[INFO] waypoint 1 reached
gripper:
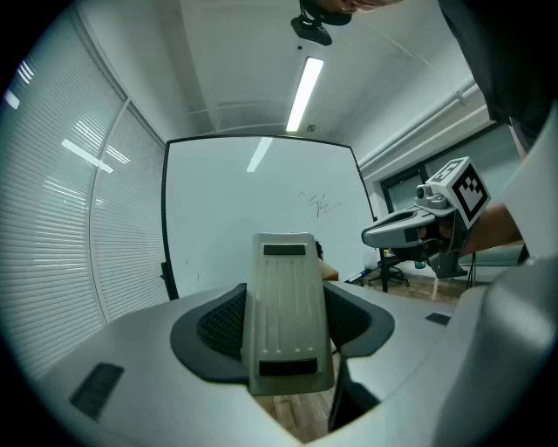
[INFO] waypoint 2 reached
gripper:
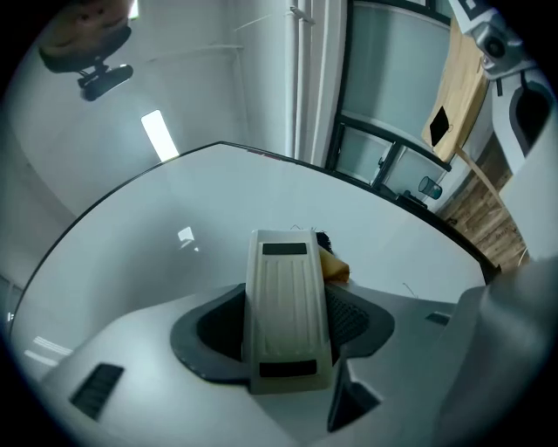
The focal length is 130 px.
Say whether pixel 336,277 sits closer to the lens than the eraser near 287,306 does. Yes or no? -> no
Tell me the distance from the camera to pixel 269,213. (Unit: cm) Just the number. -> 17.5
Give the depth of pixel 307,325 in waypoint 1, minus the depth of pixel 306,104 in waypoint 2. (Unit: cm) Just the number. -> -110.4
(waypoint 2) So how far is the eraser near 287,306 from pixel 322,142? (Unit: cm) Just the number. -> 206.0
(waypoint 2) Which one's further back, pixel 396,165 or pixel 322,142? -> pixel 322,142
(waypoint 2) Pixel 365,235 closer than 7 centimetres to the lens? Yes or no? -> no
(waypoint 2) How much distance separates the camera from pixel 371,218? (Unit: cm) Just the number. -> 18.7
